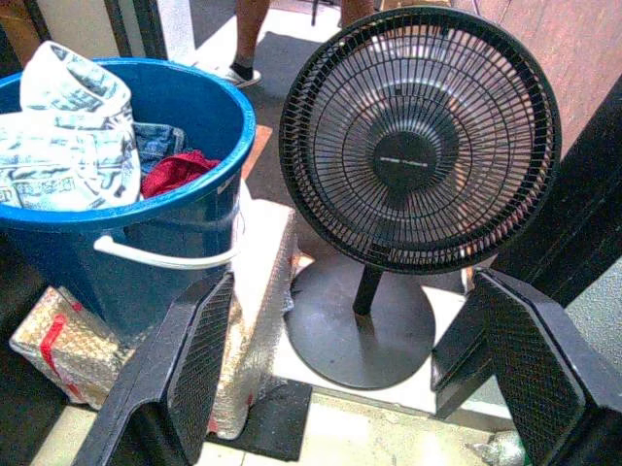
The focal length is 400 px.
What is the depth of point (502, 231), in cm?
50.5
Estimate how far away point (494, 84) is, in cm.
43.9
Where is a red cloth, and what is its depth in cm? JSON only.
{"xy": [178, 169], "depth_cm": 55.8}
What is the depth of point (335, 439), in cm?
76.1
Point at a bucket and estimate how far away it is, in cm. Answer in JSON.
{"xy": [141, 257], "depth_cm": 34.7}
